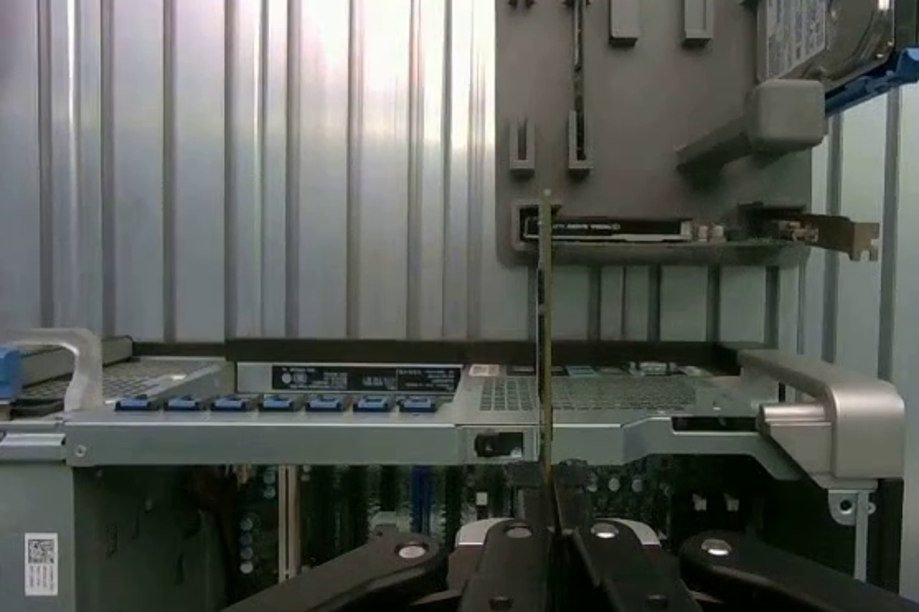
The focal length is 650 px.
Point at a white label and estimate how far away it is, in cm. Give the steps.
Position in the image: (42, 546)
Opposite edges: (42, 533), (42, 594)
Size in the image = 594 - 533 = 61 px
Real size ~ 2.5 cm
Distance from the camera = focal length * real size / size in the image = 650 * 2.5 / 61 = 26.6 cm
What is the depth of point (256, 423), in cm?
25.8
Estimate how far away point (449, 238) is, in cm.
42.2
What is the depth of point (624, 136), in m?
0.415
